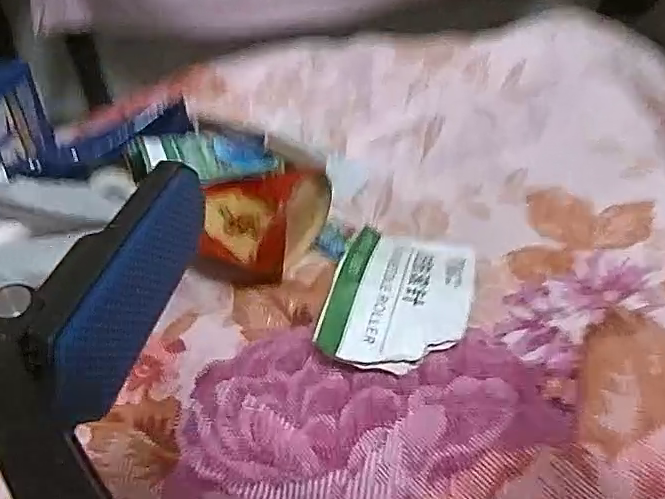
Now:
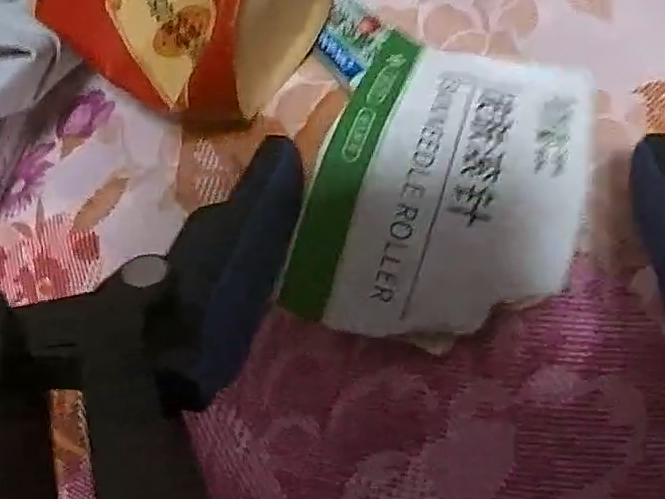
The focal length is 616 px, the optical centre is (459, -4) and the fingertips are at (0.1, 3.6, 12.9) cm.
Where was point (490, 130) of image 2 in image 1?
[421, 270]
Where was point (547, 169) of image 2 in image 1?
[453, 287]
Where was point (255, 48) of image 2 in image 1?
[290, 236]
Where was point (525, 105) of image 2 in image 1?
[439, 261]
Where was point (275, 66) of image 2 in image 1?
[294, 251]
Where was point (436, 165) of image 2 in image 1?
[393, 287]
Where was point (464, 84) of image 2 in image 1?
[406, 250]
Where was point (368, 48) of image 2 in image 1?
[348, 242]
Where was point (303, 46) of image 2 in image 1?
[307, 243]
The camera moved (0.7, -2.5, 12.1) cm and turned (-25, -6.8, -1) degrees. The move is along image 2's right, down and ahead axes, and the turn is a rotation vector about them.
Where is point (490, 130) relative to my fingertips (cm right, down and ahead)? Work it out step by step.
Same point in image 1: (421, 270)
Lens distortion: too large to triangulate
Depth by eye ≈ 12.4 cm
Right of the camera = (x − centre x) × depth / focal length = (490 − 459) × 12.4 / 616 = 0.6 cm
Down from the camera = (y − centre y) × depth / focal length = (130 − (-4)) × 12.4 / 616 = 2.7 cm
Offset = (right, down, depth) − fingertips = (0.6, 2.7, 12.4) − (0.1, 3.6, 12.9) = (0.5, -0.9, -0.5) cm
Would closing now pinch that exact spot? yes
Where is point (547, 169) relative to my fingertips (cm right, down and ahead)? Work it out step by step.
Same point in image 1: (453, 287)
Lens distortion: too large to triangulate
Depth by eye ≈ 11.8 cm
Right of the camera = (x − centre x) × depth / focal length = (547 − 459) × 11.8 / 616 = 1.7 cm
Down from the camera = (y − centre y) × depth / focal length = (169 − (-4)) × 11.8 / 616 = 3.3 cm
Offset = (right, down, depth) − fingertips = (1.7, 3.3, 11.8) − (0.1, 3.6, 12.9) = (1.6, -0.3, -1.1) cm
Would closing now pinch that exact spot? yes
